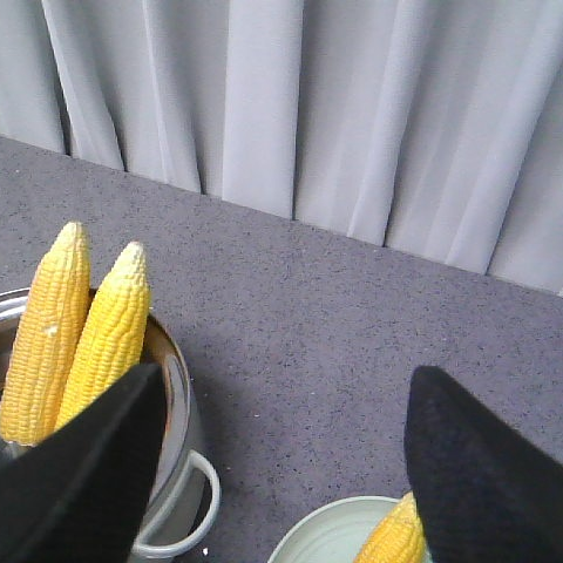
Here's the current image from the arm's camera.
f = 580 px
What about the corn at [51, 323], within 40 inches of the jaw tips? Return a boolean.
true
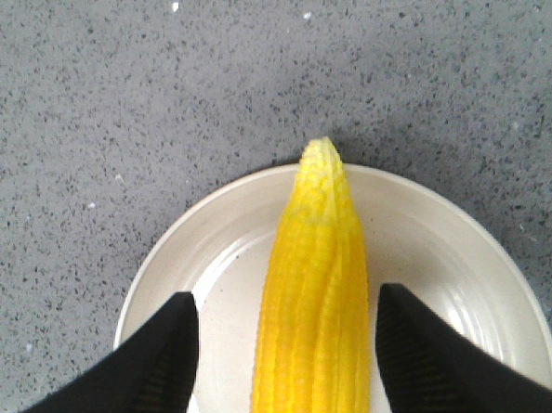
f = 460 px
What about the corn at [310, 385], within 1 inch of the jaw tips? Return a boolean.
false
